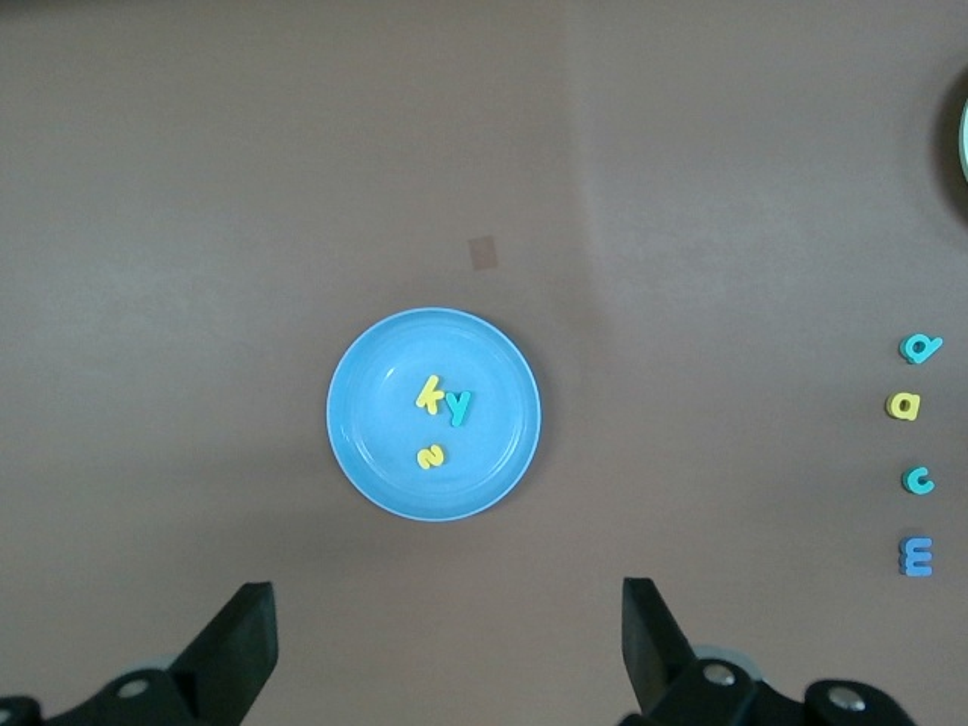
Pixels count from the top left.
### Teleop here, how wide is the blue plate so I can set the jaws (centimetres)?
That'd be about 19.9 cm.

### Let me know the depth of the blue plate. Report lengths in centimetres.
Around 55.7 cm.

